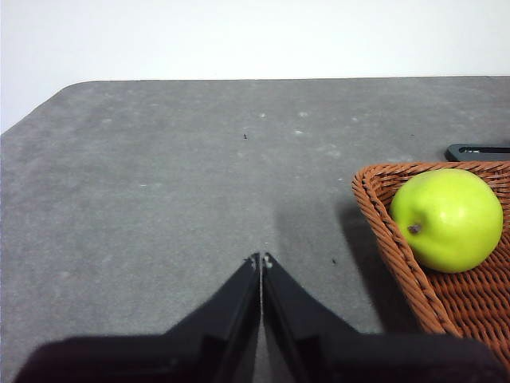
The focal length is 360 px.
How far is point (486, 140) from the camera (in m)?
0.50
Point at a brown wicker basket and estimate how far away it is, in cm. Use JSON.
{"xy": [466, 303], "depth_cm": 24.4}
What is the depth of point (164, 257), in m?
0.30
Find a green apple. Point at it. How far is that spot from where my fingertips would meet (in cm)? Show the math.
Where the fingertips would meet: pixel (260, 265), depth ≈ 13.3 cm
Green apple: pixel (447, 213), depth ≈ 23.2 cm
Forward = object depth - fingertip depth = 23.2 - 13.3 = 9.9 cm
Right of the fingertips ≈ 11.9 cm
Down from the fingertips ≈ -1.3 cm
Total distance = sqrt(forward^2 + right^2 + down^2) = sqrt(9.9^2 + 11.9^2 + (-1.3)^2) = 15.5 cm
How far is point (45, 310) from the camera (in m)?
0.26
